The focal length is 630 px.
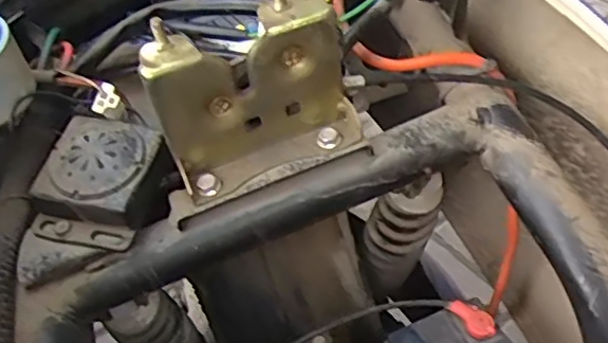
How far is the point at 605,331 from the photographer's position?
0.326m

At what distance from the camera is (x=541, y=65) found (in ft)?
1.355

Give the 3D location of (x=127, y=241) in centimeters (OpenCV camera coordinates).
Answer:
(-8.8, 3.5, 31.4)

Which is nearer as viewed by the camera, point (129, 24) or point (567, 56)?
point (129, 24)

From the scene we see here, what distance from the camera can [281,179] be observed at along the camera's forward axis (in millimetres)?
335

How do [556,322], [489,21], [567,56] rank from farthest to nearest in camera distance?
[556,322], [489,21], [567,56]

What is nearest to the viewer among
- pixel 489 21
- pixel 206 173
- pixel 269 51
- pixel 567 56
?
pixel 269 51

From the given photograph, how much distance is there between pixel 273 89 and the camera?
324mm

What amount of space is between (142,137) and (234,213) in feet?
0.202

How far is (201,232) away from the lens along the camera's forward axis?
33.4 centimetres

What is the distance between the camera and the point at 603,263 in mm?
326

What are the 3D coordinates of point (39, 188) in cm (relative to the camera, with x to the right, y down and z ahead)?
(-13.0, 0.9, 31.2)

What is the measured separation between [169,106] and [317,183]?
9.0 cm

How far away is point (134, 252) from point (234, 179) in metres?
0.063

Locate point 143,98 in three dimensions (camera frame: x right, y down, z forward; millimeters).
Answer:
(-95, -43, 373)

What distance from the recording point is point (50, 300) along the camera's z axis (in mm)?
314

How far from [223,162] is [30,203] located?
103 millimetres

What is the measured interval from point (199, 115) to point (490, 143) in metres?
0.167

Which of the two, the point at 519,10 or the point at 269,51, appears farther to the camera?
the point at 519,10

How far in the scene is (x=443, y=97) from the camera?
0.392 meters

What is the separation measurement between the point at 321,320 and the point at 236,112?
0.226 meters

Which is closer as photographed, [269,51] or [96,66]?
[269,51]

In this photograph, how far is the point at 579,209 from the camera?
33.5 centimetres
